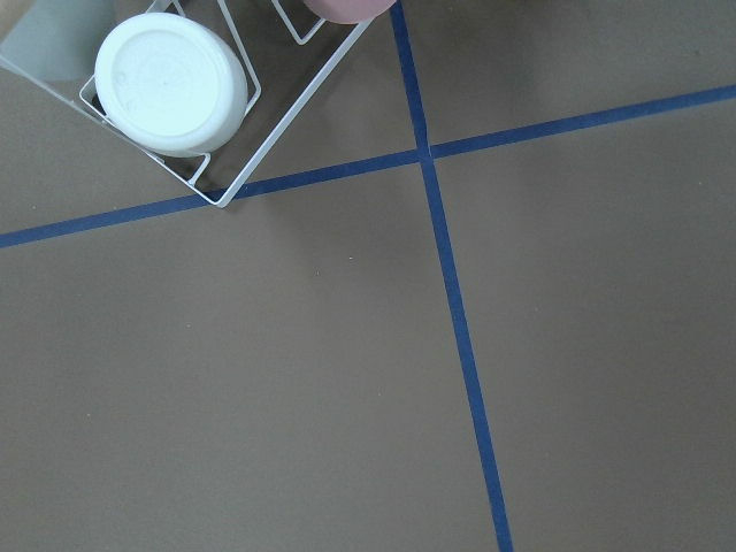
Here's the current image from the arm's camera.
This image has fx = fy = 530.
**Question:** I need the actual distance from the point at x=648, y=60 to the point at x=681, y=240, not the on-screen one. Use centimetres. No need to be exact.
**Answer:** About 13 centimetres.

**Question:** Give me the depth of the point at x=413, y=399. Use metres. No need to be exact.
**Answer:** About 0.38 metres.

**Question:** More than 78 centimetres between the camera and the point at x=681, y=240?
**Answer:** No.

